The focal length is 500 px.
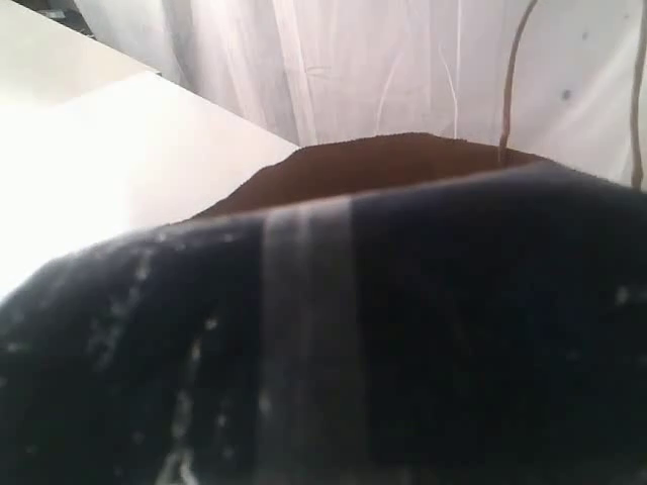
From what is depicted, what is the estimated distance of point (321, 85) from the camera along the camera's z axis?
30.48 inches

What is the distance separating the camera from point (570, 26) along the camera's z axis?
46.5 cm

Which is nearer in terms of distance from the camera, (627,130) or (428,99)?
(627,130)

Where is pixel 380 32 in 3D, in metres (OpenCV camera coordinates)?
(0.074, -0.240, 0.639)

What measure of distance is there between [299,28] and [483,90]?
302 millimetres

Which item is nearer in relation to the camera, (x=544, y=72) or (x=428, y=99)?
(x=544, y=72)

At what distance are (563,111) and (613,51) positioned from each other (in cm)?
8.3

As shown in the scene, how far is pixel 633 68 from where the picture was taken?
0.442 meters

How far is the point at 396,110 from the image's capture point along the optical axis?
698 mm

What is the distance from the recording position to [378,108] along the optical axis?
2.365ft

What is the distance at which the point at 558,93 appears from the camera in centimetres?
51.3

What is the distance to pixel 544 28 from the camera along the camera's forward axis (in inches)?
19.10

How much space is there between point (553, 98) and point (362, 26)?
26.2cm

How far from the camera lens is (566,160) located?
1.807ft

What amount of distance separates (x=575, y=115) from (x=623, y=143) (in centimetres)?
5.2

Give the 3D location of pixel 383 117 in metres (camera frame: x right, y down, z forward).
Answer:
(0.089, -0.150, 0.726)

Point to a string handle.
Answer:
(511,81)
